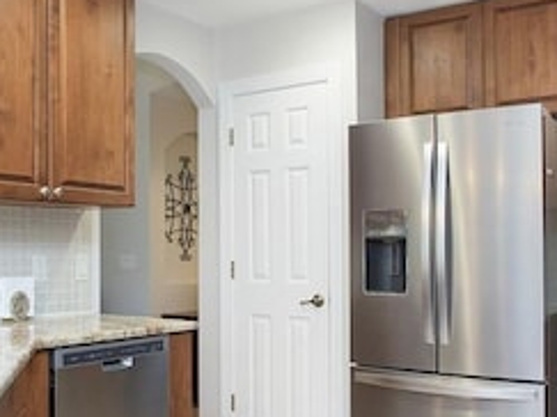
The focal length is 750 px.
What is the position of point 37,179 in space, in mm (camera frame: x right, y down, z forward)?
(-897, -106, 2721)

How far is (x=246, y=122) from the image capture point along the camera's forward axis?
4.02 m

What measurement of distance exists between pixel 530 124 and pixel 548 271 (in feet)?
1.93

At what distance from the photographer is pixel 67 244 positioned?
3.26m

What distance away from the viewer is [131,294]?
19.3 feet

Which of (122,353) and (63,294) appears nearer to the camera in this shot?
(122,353)

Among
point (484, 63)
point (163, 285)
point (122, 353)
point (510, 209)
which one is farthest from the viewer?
point (163, 285)

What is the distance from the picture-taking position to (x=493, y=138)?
3.13 metres

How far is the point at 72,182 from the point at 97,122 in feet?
0.92

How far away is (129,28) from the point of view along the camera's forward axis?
3.18 metres

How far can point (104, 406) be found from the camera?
8.29ft

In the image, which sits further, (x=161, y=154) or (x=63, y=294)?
(x=161, y=154)

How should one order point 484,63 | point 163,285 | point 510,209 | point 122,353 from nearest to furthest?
point 122,353 < point 510,209 < point 484,63 < point 163,285

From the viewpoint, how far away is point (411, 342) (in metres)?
3.27

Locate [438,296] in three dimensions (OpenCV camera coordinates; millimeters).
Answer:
(668, 376, 3203)

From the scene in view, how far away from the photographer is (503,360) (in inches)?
121

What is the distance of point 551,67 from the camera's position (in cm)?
360

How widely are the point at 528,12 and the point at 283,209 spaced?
4.83ft

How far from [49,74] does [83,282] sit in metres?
1.00

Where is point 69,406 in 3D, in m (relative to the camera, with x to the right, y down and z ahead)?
(-0.69, 0.66, 2.40)

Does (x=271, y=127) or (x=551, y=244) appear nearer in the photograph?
(x=551, y=244)

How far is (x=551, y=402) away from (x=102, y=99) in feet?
7.21

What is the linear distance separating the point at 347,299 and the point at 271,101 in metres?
1.10
